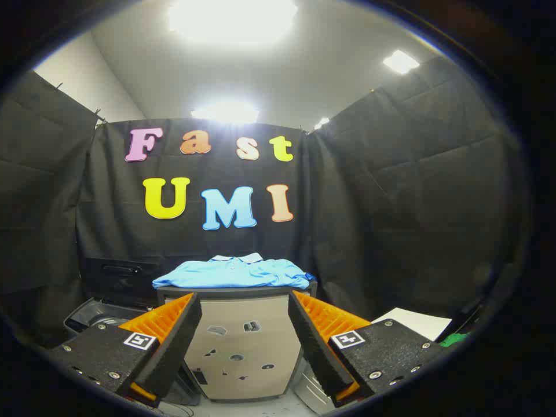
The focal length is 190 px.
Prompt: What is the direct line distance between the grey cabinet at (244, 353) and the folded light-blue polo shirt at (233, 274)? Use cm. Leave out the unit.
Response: 27.7

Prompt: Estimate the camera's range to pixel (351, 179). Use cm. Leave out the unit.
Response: 107.8

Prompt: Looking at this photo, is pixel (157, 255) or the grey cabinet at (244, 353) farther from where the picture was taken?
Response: pixel (157, 255)

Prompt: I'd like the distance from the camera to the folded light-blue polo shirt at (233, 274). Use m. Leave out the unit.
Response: 0.465

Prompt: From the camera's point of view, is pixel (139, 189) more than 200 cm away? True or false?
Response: False.

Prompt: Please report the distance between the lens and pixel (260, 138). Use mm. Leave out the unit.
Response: 1436

